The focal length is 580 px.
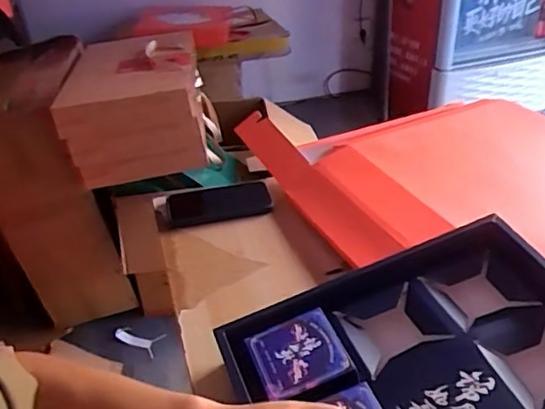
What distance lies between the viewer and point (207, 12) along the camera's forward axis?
2.128 metres

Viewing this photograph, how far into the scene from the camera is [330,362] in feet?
1.755

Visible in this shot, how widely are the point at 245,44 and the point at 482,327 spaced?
1.780 metres

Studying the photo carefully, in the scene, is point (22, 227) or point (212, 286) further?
point (22, 227)

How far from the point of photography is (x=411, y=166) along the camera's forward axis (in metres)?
0.862

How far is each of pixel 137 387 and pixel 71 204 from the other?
3.379 ft

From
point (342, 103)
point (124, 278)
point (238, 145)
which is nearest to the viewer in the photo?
point (124, 278)

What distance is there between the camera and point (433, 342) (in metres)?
0.554

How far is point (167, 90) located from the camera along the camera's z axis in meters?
1.234

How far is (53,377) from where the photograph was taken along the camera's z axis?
506 mm

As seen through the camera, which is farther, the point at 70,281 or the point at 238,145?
the point at 238,145

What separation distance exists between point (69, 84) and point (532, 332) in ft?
3.782

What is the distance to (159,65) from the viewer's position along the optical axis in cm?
141.7

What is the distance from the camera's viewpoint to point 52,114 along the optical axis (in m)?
1.245

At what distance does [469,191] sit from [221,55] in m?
1.490

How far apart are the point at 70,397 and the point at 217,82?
1848 mm

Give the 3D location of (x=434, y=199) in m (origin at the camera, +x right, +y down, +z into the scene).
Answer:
(0.230, -0.007, 0.818)

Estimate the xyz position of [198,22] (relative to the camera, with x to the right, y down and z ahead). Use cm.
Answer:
(-25.9, -64.1, 202.9)

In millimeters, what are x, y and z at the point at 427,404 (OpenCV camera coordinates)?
(136, 176, 507)

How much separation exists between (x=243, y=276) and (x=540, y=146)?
0.483m

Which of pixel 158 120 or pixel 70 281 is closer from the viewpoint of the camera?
pixel 158 120

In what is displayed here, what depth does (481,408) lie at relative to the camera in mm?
495

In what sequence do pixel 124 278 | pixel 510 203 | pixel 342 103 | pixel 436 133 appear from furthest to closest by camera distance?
pixel 342 103, pixel 124 278, pixel 436 133, pixel 510 203
